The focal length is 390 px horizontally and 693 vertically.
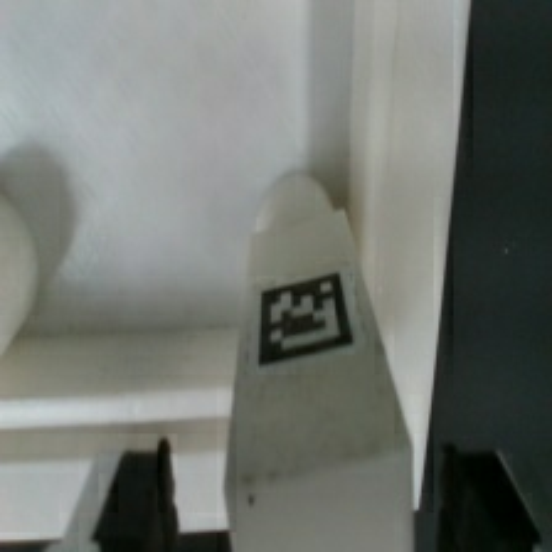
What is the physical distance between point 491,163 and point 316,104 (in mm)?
69

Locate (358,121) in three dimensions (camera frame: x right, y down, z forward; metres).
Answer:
(0.026, -0.028, 0.129)

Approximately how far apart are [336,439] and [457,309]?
0.117 m

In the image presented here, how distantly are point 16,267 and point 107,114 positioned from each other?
4.5 cm

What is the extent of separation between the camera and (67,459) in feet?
0.499

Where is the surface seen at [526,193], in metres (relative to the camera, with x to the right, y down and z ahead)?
(0.097, -0.017, 0.153)

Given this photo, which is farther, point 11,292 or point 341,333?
point 11,292

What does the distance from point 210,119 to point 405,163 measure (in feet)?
0.226

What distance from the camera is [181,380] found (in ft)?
0.459

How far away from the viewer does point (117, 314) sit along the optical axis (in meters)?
0.158

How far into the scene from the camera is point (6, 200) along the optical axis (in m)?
0.143

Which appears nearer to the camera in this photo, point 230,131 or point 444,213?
point 444,213

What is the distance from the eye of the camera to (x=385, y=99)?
0.115 m

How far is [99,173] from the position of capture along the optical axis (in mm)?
146

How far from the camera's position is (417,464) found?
14.5 cm

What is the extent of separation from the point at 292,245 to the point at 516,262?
105 millimetres

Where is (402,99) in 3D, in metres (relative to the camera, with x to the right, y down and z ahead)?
(0.036, -0.029, 0.115)

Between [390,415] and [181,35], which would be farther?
[181,35]

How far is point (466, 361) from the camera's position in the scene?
0.557 ft

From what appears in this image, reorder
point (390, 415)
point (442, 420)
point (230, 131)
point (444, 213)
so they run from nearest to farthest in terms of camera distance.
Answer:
point (390, 415)
point (444, 213)
point (230, 131)
point (442, 420)

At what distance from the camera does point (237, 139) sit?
0.144m

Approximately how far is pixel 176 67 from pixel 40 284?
0.245 ft

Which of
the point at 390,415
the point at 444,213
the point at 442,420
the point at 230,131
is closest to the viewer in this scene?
the point at 390,415
